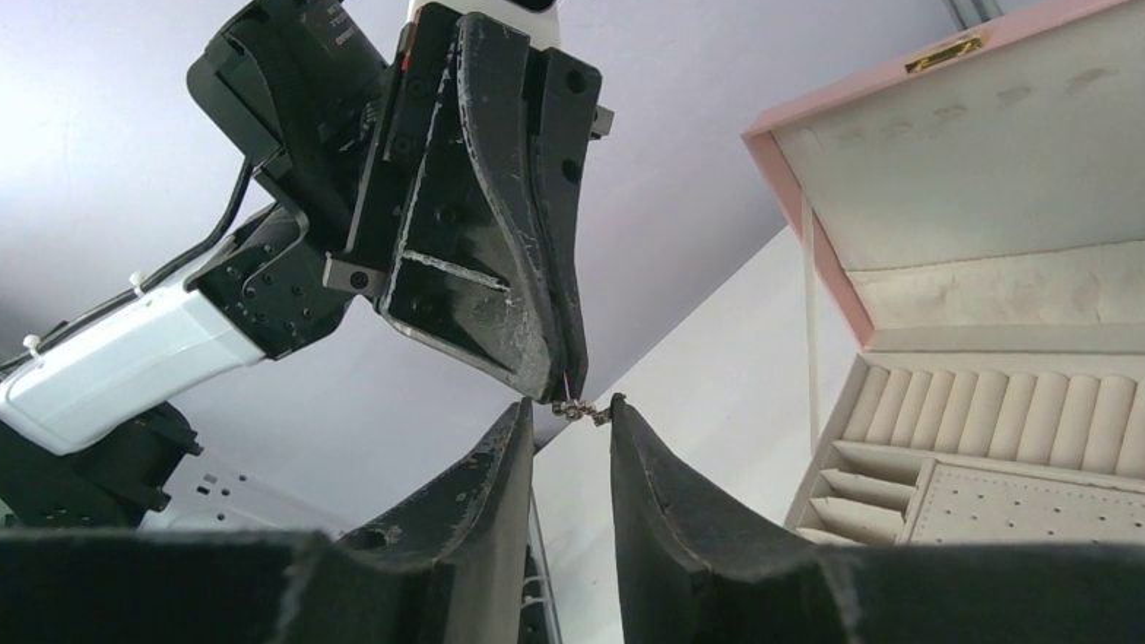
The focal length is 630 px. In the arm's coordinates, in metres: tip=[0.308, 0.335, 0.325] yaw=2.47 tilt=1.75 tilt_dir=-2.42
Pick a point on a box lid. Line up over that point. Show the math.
Box lid: pixel (988, 162)
Spot straight below the gripper: below the picture
Error right in the picture ≈ 0.141 m
Error up in the picture ≈ 0.189 m
Picture right, in the arm's axes = (cos(yaw), sin(yaw)) = (cos(2.47), sin(2.47)) = (-0.783, 0.622)
Picture up, in the arm's axes = (-sin(yaw), cos(yaw)) = (-0.622, -0.783)
Move = error right · picture right + error up · picture up = 0.141 · (-0.783, 0.622) + 0.189 · (-0.622, -0.783) = (-0.228, -0.060) m
Target = tip + move = (0.308, 0.335) + (-0.228, -0.060) = (0.080, 0.275) m
Length of the move = √((-0.228)² + (-0.060)²) = 0.236 m
Lined up before moving (within 0.02 m)? 0.236 ≥ 0.02, so no
